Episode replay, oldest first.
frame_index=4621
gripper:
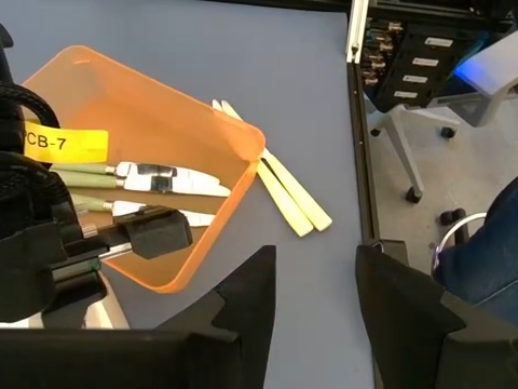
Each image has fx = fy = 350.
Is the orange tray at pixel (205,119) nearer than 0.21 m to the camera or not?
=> No.
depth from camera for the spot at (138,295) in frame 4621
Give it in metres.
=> 0.352
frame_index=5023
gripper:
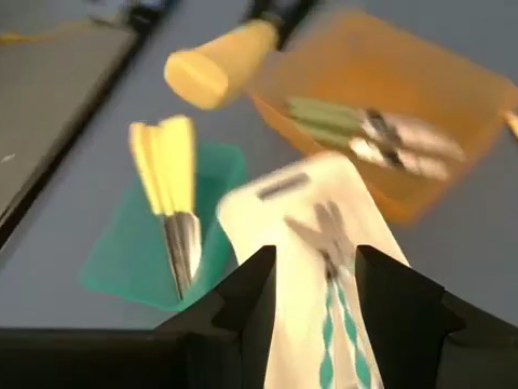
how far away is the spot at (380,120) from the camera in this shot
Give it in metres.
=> 0.434
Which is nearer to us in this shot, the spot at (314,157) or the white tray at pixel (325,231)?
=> white tray at pixel (325,231)
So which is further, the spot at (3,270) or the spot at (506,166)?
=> spot at (3,270)
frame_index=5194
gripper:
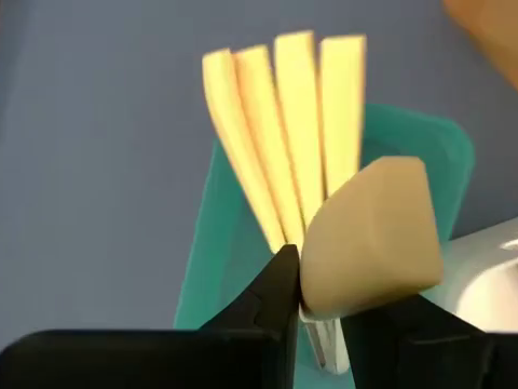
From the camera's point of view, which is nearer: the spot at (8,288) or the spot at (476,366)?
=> spot at (476,366)
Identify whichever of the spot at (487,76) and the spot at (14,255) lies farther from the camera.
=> spot at (14,255)
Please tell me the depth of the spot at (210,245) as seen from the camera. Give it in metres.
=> 0.255
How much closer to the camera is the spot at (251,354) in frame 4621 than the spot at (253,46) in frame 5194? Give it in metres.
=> 0.175
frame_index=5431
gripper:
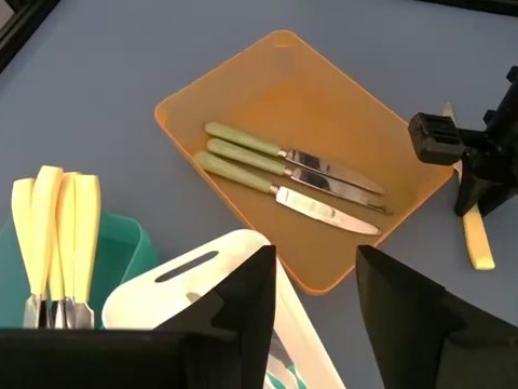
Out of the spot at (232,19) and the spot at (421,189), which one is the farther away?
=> spot at (232,19)
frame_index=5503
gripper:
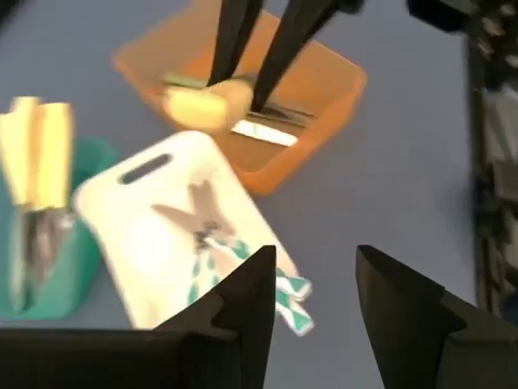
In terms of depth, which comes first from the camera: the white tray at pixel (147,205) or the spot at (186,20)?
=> white tray at pixel (147,205)
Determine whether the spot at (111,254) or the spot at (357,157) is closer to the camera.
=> spot at (111,254)
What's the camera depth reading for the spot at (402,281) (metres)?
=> 0.077
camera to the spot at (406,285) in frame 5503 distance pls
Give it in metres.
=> 0.074
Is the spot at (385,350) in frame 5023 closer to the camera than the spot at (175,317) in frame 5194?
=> Yes.
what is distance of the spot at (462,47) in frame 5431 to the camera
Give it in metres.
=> 0.460
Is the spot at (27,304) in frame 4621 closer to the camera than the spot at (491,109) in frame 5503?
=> Yes.
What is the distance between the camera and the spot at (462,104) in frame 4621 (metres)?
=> 0.953
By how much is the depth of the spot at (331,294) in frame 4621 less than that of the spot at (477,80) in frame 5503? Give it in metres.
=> 0.089
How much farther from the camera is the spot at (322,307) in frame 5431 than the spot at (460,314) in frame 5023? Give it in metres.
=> 0.275
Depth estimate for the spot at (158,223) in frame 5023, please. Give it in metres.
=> 0.429
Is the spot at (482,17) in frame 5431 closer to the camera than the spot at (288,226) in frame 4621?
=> No.
